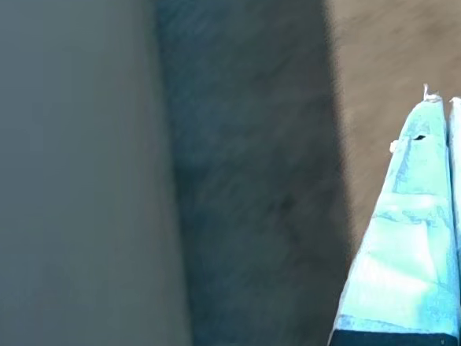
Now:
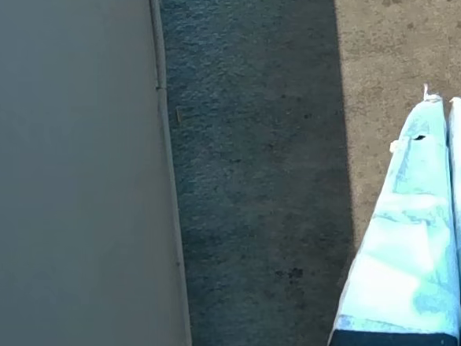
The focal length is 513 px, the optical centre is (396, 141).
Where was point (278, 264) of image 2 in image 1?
[269, 198]
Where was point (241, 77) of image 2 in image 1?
[227, 10]
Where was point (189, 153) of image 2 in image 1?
[176, 89]
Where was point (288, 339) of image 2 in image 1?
[281, 274]
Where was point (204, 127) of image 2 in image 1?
[190, 62]
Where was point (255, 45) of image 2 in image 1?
out of view
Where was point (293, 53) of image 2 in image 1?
out of view
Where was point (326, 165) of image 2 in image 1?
[315, 96]
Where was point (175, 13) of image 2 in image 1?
out of view
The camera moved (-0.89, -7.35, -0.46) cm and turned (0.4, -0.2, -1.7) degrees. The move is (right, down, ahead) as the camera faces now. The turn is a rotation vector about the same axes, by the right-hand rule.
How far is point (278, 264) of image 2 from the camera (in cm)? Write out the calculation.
Match in image 1: (269, 198)
Lens distortion: small
Corrected for the turn = (269, 198) rotated by (-0.4, 0.2, 1.7) degrees = (269, 198)
Parallax in y = 198 − 264 = -66 px
Pixels from centre = 198 − 141 = 57 px
Depth = (focal length × move down − pixels from centre × move ahead) / parallax = (513 × (-7.35) − 57 × (-0.46)) / (-66) = (-3770.55 − (-26.22)) / (-66) = -3744.33 / (-66) = 56.7 cm
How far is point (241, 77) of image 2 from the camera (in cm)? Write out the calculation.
Match in image 1: (227, 10)
Lens distortion: small
Corrected for the turn = (227, 10) rotated by (-0.4, 0.2, 1.7) degrees = (233, 9)
Parallax in y = 9 − 77 = -68 px
Pixels from centre = 9 − 141 = -132 px
Depth = (focal length × move down − pixels from centre × move ahead) / parallax = (513 × (-7.35) − (-132) × (-0.46)) / (-68) = (-3770.55 − 60.72) / (-68) = -3831.27 / (-68) = 56.3 cm
